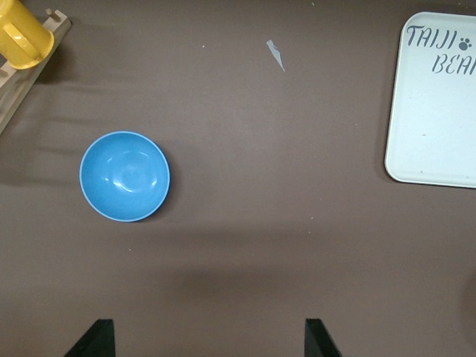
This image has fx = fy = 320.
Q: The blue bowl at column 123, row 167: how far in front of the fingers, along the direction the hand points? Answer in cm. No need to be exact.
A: 36
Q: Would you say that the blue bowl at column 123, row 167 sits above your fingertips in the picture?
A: yes
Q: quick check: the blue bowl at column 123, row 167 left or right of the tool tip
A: left
